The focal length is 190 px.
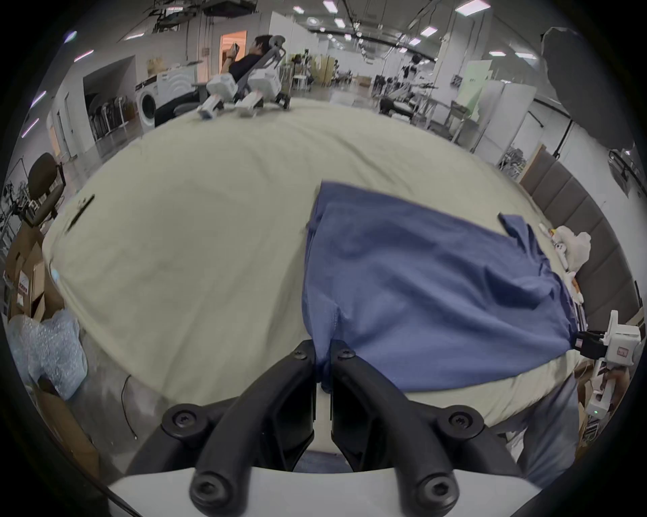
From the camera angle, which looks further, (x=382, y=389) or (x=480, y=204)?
(x=480, y=204)

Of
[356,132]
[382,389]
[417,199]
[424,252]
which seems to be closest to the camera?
[382,389]

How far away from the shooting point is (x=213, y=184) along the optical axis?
0.232m

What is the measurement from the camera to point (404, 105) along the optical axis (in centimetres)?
272.5

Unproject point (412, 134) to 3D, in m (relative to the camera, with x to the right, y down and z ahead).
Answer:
(0.334, -0.470, 0.573)

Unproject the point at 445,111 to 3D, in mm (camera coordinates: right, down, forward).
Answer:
(2903, -3528, 3015)

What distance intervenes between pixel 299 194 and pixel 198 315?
0.181m

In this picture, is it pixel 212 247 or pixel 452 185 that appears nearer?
pixel 212 247

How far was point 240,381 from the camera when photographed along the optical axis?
0.111 metres

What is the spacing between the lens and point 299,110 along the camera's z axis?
53.2 centimetres

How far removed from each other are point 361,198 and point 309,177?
0.273 ft

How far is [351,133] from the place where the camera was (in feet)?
1.407

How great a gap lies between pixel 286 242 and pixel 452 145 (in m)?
0.988

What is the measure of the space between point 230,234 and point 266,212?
49 mm

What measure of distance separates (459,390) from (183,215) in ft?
1.177

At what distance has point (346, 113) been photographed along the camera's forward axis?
59.2 cm

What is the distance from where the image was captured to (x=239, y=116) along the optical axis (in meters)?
0.460

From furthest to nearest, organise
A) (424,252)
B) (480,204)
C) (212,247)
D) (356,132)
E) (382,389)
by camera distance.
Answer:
(356,132) > (480,204) > (424,252) > (212,247) > (382,389)

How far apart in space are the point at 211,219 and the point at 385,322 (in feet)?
0.689

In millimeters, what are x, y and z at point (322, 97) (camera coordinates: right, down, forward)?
(-36, -3679, 3327)

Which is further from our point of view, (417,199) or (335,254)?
(417,199)

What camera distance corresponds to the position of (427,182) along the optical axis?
1.060 feet

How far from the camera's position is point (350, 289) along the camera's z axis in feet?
0.521
